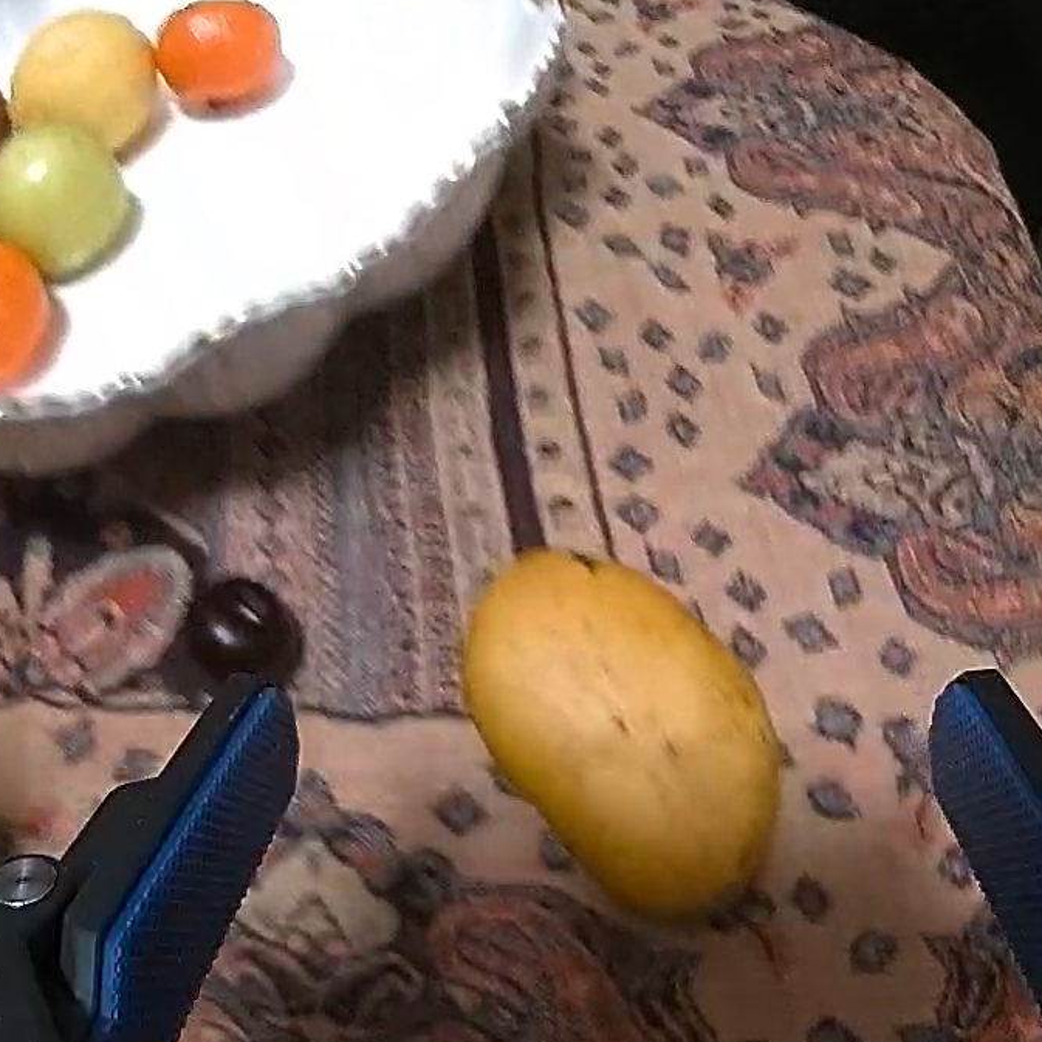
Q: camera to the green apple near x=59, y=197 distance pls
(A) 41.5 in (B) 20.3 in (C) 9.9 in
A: C
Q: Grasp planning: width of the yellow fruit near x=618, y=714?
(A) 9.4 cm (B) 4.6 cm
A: B
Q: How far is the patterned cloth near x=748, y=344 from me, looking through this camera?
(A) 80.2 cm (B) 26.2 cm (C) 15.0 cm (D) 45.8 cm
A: B
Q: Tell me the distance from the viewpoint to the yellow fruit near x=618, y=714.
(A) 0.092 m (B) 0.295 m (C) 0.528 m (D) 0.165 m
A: D
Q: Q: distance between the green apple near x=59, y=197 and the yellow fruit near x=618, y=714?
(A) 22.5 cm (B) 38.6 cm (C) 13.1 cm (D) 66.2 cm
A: A
